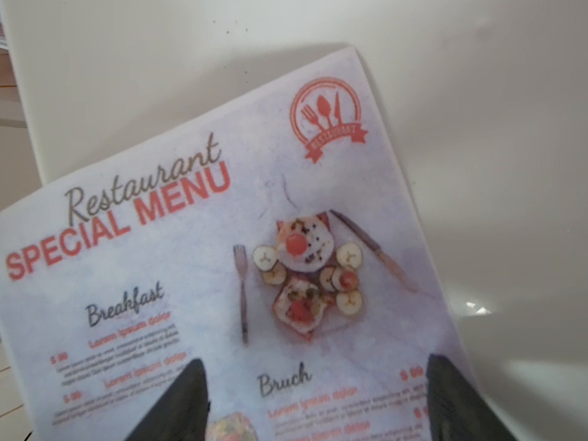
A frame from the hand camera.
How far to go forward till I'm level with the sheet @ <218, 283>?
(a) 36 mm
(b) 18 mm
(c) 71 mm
b

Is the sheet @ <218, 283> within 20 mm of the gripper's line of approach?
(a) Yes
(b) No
b

